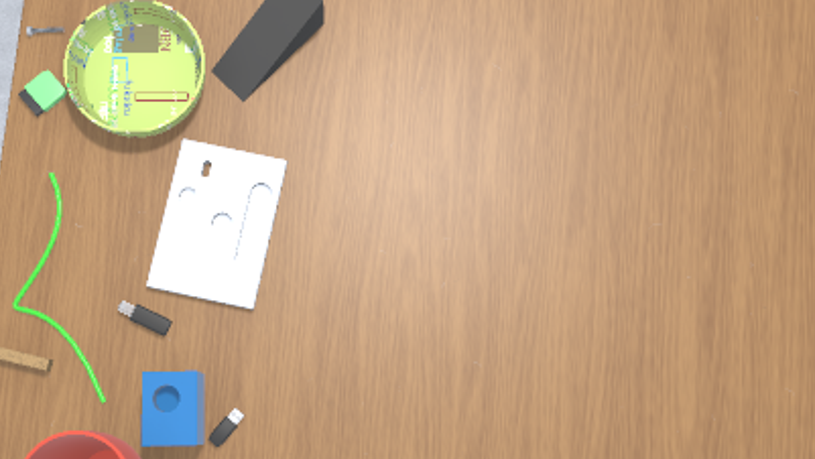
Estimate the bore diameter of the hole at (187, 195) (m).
0.018 m
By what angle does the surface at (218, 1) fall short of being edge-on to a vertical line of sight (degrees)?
90°
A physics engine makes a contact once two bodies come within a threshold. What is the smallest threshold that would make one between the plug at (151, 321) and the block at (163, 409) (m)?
0.038 m
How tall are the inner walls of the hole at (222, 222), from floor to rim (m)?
0.008 m
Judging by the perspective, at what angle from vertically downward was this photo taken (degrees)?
11°
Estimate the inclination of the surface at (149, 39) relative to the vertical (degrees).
90°
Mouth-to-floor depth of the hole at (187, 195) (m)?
0.007 m
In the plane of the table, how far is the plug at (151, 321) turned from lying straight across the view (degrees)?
25°
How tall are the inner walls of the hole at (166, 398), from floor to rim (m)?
0.019 m
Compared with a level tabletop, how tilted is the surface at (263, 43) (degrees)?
28°
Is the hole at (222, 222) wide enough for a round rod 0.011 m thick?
yes
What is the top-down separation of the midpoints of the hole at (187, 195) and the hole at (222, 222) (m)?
0.045 m
